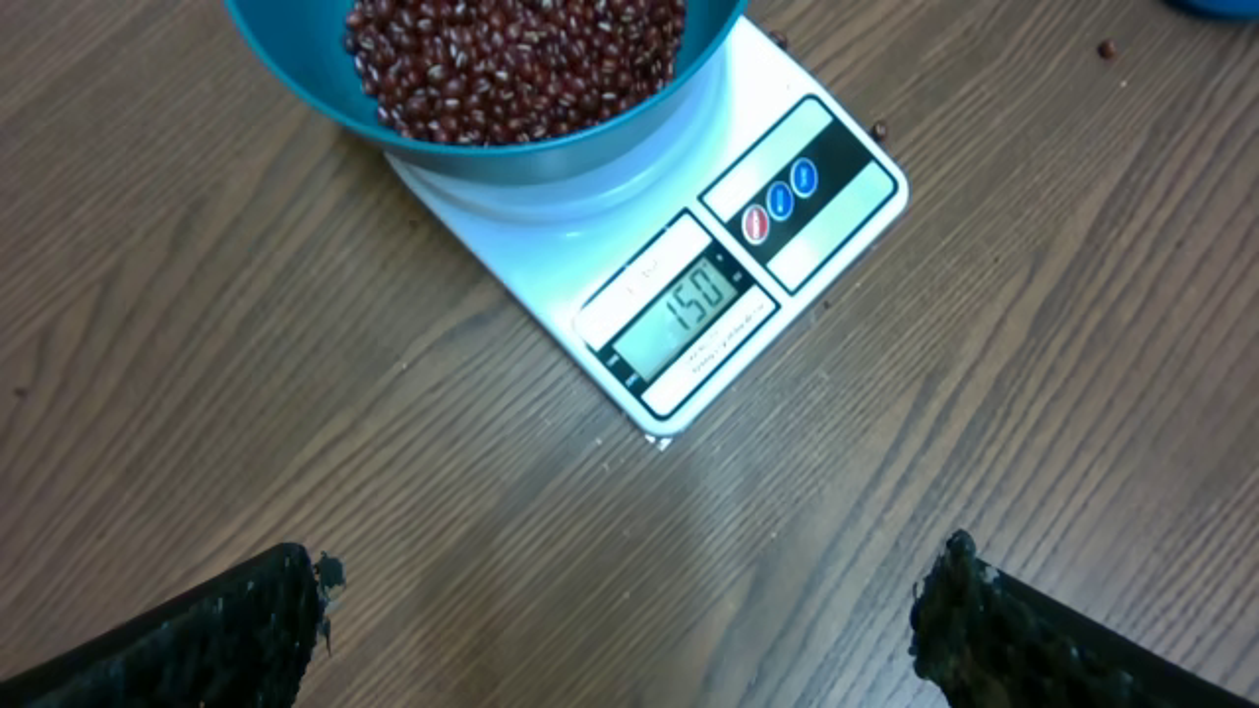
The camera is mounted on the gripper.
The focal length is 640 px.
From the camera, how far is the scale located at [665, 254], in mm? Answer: 255 millimeters
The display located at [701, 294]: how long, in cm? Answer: 5.1 centimeters
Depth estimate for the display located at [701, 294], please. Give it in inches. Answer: 10.1 inches
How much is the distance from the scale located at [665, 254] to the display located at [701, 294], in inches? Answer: 0.8 inches
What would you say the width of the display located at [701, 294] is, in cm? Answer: 2.0 centimeters
